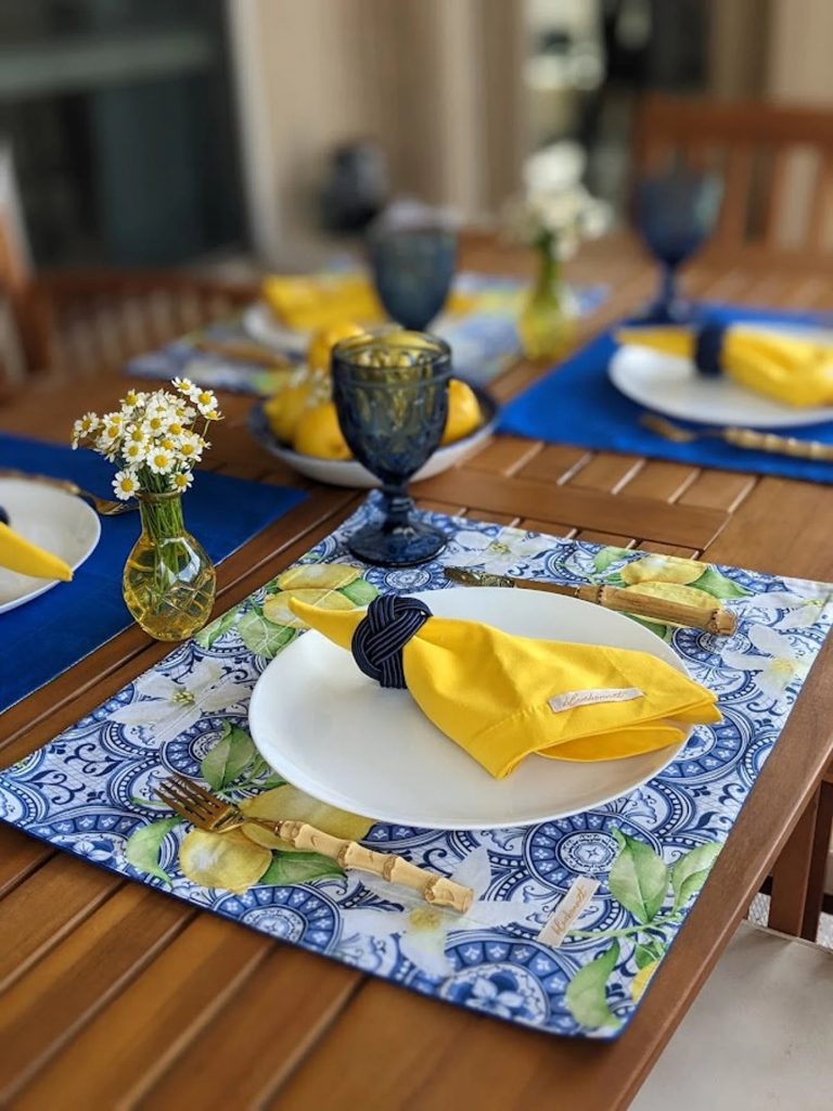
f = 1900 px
Can you tell me which is farther away, the bowl of lemons or the white dinner plate at (415, 753)? Reply in plain English. Of the bowl of lemons and the white dinner plate at (415, 753), the camera is farther from the bowl of lemons.
How long is the fork with bamboo handle at (310, 842), measured along its longest visible side in centimetres? A rough figure will do. Reply in plain English. The true length of the fork with bamboo handle at (310, 842), not its pixel size, is 19 cm.
Longest visible extent of the white dinner plate at (415, 753) in centimetres? A rough figure will do. Reply in plain English. The length of the white dinner plate at (415, 753) is about 27 cm.
I'd like the distance from the camera to the knife with bamboo handle at (612, 600). Use centimetres. A rough figure will do. Reply in plain English. Measured from the camera, the knife with bamboo handle at (612, 600) is 131 cm away.
The length of the yellow cloth napkin at (537, 692) is what in centimetres? A rough figure will do. Reply in plain English. The actual length of the yellow cloth napkin at (537, 692) is close to 27 cm.
what length is the bowl of lemons
Use centimetres. A rough figure will do. Reply in plain English. The overall length of the bowl of lemons works out to 20 cm.
